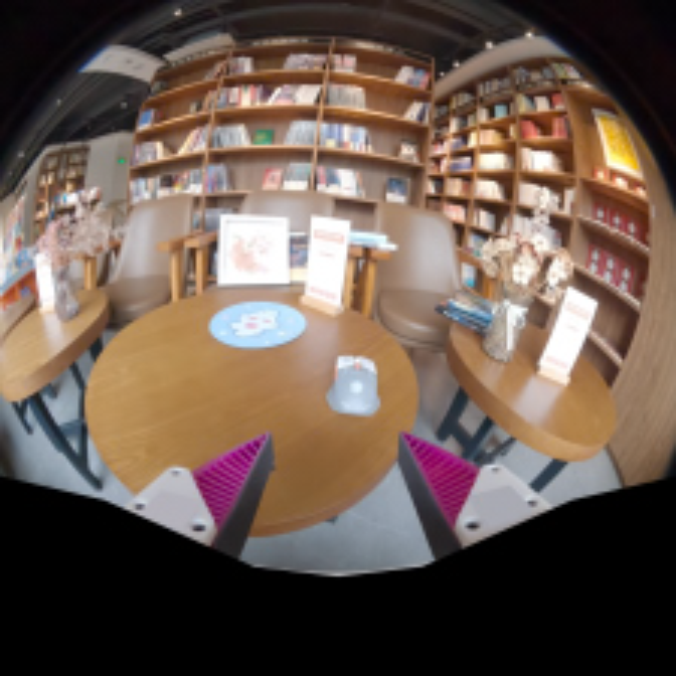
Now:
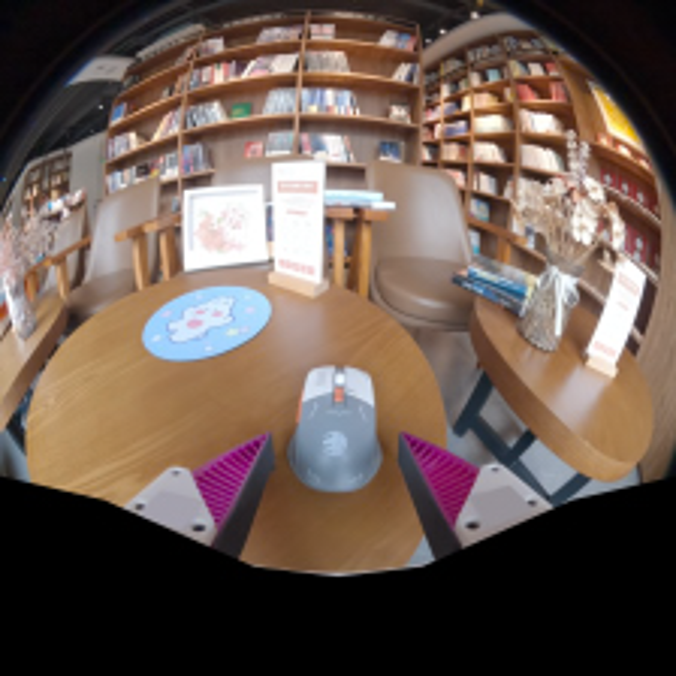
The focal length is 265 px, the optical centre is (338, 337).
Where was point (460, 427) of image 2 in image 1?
[442, 433]
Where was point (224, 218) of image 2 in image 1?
[254, 244]
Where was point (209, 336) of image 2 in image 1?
[265, 335]
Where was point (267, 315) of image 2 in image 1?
[303, 325]
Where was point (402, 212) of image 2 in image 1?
[403, 250]
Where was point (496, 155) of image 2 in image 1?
[496, 192]
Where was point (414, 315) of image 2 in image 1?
[407, 336]
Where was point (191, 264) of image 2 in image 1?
[224, 279]
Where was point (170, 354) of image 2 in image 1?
[238, 343]
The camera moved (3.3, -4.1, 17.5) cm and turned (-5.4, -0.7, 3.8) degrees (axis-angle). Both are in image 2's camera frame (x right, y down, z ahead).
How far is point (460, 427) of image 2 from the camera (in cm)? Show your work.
Same point in image 1: (442, 433)
Lens distortion: too large to triangulate
Estimated depth ≈ 77.8 cm
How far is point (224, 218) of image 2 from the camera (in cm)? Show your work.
Same point in image 1: (254, 244)
Lens distortion: too large to triangulate
Estimated depth ≈ 76.4 cm
